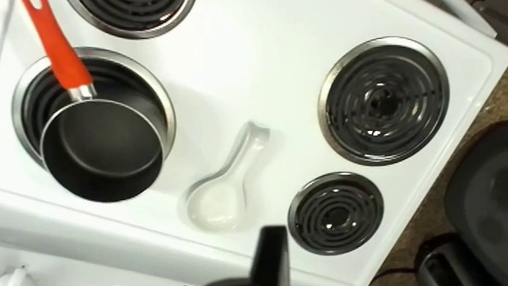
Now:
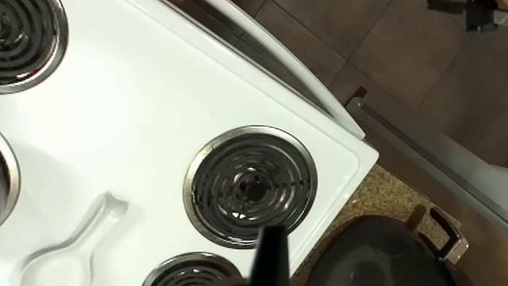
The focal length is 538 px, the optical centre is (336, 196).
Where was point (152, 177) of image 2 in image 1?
[288, 102]
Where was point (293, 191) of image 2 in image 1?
[425, 102]
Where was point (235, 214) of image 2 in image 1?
[369, 131]
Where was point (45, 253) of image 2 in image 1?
[204, 183]
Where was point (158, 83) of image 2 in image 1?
[284, 7]
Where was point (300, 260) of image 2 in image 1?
[436, 175]
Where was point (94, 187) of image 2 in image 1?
[238, 117]
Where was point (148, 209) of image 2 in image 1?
[288, 133]
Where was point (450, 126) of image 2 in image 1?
out of view
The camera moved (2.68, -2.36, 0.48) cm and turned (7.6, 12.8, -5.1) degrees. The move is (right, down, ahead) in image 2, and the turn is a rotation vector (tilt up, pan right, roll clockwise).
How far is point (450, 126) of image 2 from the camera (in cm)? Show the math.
Match in image 1: out of view, so can't triangulate
Estimated depth ≈ 228.8 cm
